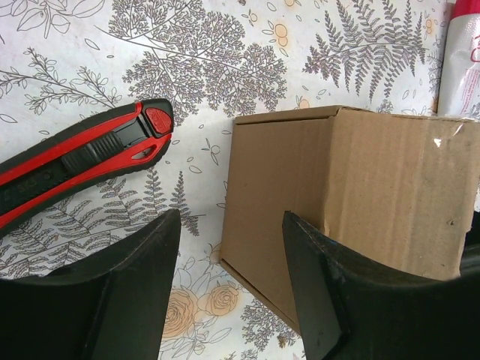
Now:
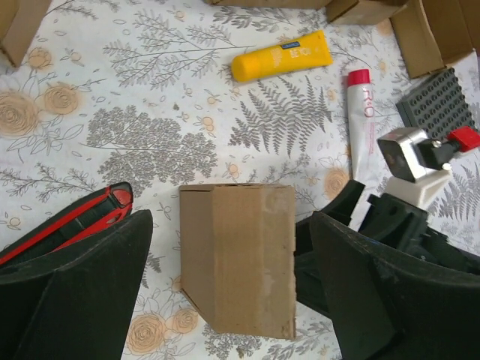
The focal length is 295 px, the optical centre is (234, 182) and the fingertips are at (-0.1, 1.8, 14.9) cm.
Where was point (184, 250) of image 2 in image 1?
[230, 208]
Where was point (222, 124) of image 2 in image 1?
[298, 39]
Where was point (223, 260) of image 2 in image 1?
[339, 230]
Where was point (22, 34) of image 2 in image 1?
out of view
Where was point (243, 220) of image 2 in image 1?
[384, 170]
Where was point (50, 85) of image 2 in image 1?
out of view
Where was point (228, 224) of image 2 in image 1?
[356, 173]
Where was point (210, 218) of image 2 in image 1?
[321, 161]
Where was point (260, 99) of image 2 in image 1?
[349, 13]
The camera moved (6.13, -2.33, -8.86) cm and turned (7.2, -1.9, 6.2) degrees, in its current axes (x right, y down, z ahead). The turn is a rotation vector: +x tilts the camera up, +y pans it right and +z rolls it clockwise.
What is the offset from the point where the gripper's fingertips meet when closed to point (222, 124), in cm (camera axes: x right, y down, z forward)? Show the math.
Same point in image 1: (298, 39)
Lens distortion: small
With the camera's turn undone = (298, 39) rotated by (-7.2, 1.9, -6.2) degrees = (292, 75)
Shift in x = 292 - 222 = 70 px
Pixels from centre = 292 - 234 = 58 px
Depth = (focal length × move right - pixels from centre × move ahead) / shift = (295 × 6.13 - 58 × (-8.86)) / 70 = (1808.35 - (-513.88)) / 70 = 2322.23 / 70 = 33.2 cm
Right of the camera = (x - centre x) × depth / focal length = (222 - 234) × 33.2 / 295 = -1.4 cm
Down from the camera = (y - centre y) × depth / focal length = (124 - 182) × 33.2 / 295 = -6.5 cm
Offset = (right, down, depth) - fingertips = (-1.4, -6.5, 33.2) - (-0.1, 1.8, 14.9) = (-1.3, -8.3, 18.3) cm
Would the fingertips close on that exact spot? no
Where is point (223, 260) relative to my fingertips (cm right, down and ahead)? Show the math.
Same point in image 1: (339, 230)
Lens distortion: small
With the camera's turn undone = (339, 230) rotated by (-7.2, 1.9, -6.2) degrees = (360, 257)
Shift in x = 360 - 223 = 137 px
Pixels from centre = 360 - 234 = 126 px
Depth = (focal length × move right - pixels from centre × move ahead) / shift = (295 × 6.13 - 126 × (-8.86)) / 137 = (1808.35 - (-1116.36)) / 137 = 2924.71 / 137 = 21.3 cm
Right of the camera = (x - centre x) × depth / focal length = (223 - 234) × 21.3 / 295 = -0.8 cm
Down from the camera = (y - centre y) × depth / focal length = (260 - 182) × 21.3 / 295 = 5.6 cm
Offset = (right, down, depth) - fingertips = (-0.8, 5.6, 21.3) - (-0.1, 1.8, 14.9) = (-0.7, 3.8, 6.4) cm
Would the fingertips close on that exact spot? no
